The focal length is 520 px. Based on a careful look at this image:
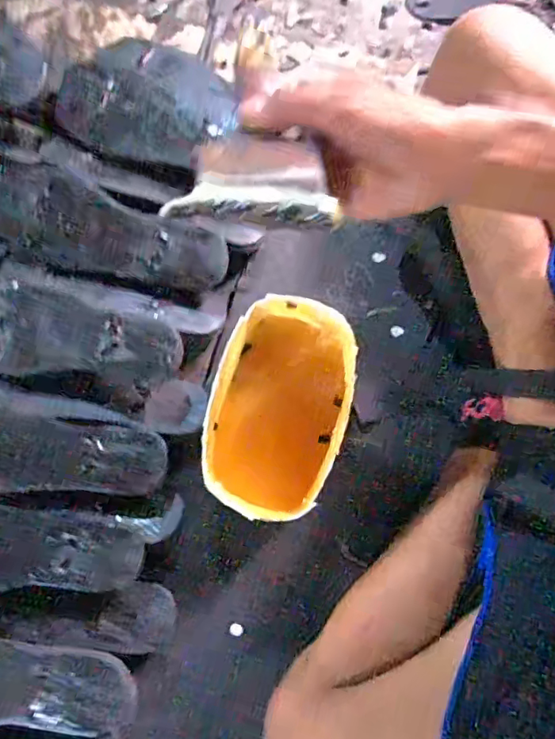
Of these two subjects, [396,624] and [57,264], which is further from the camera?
[57,264]

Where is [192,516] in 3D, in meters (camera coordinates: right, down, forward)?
(-0.087, 0.150, 0.516)

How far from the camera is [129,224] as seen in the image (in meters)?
0.554

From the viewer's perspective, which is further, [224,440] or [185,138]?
[185,138]

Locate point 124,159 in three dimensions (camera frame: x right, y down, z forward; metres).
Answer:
(-0.164, -0.221, 0.573)

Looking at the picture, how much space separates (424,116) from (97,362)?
38.1 centimetres

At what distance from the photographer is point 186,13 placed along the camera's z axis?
26.36 inches

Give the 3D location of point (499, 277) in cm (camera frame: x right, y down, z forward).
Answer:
(20.2, -8.2, 48.0)

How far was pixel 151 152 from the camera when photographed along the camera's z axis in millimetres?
568

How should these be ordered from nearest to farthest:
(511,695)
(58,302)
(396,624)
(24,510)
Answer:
(511,695)
(396,624)
(24,510)
(58,302)

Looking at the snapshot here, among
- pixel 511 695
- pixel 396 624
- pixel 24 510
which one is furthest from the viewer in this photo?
pixel 24 510

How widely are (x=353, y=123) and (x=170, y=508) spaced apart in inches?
14.90

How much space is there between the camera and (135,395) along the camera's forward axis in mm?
540

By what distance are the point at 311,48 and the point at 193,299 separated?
13.49 inches

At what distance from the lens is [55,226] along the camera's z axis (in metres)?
0.567

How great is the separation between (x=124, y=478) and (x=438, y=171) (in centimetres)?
38.8

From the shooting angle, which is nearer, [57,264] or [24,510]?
[24,510]

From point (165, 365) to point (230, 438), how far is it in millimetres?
116

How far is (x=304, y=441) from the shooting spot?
50.4cm

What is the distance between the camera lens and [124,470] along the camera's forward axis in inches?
20.33

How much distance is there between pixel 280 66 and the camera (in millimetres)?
638

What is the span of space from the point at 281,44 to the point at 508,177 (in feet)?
1.392

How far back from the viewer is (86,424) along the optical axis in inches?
20.60
